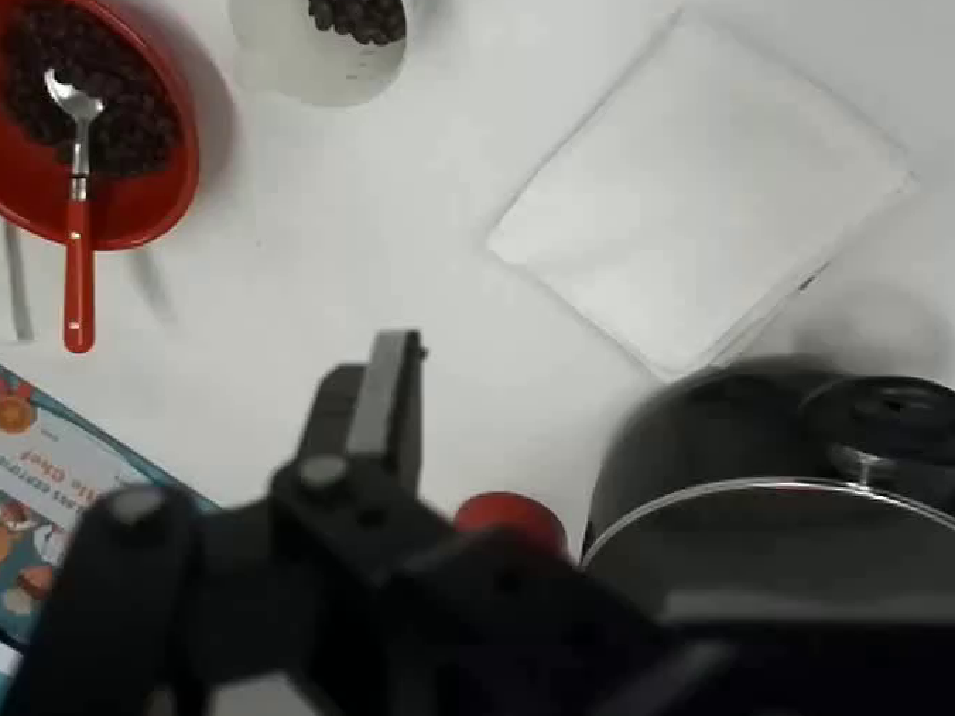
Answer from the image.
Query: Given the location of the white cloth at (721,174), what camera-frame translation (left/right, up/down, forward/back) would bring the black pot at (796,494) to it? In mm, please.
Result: 35 mm to the left, 160 mm up and 9 mm forward
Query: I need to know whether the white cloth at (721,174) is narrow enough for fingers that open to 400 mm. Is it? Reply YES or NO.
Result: YES
